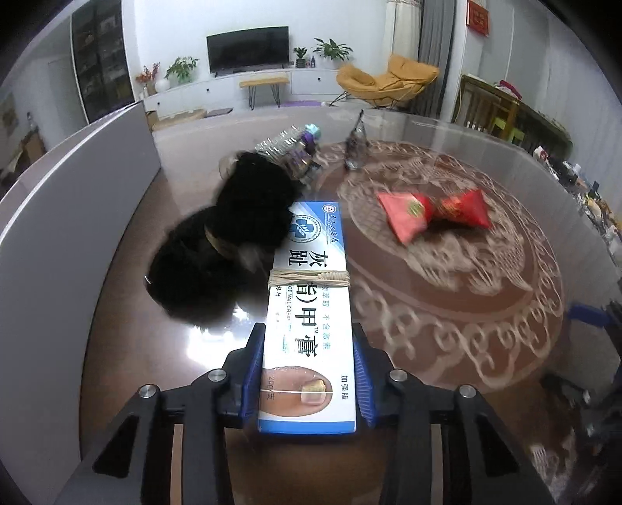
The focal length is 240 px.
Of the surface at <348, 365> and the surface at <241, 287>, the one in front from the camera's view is the surface at <348, 365>.
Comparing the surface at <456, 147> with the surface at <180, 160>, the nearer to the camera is the surface at <180, 160>.
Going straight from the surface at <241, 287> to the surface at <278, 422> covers 7.8cm.
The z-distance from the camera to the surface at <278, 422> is 7.8cm.
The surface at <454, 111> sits 169.4cm from the camera.
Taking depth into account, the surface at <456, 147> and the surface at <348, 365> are 38.0cm apart.
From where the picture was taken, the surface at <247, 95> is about 198.3cm away.
